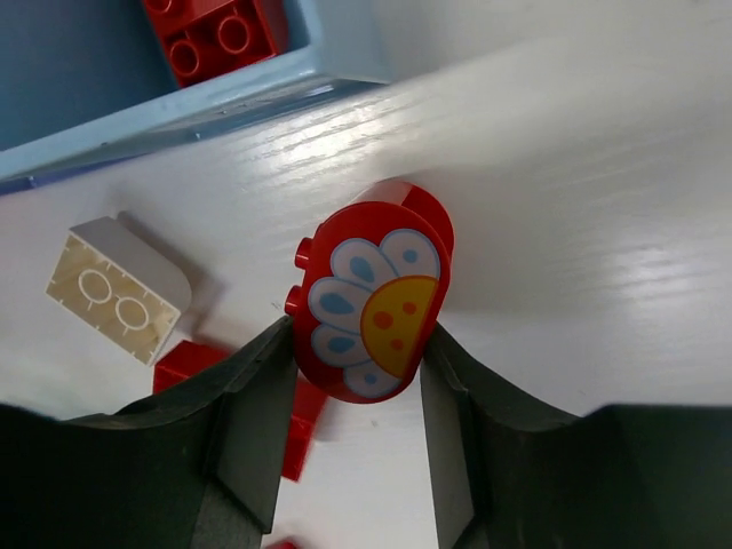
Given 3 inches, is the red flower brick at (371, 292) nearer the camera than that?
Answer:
no
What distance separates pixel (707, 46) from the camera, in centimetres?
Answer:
about 11.7 centimetres
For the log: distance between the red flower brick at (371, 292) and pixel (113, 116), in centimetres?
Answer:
about 7.0 centimetres
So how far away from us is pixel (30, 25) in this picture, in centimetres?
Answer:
about 10.0 centimetres
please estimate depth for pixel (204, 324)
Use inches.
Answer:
about 7.1 inches
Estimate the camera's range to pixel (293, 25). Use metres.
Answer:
about 0.131 metres
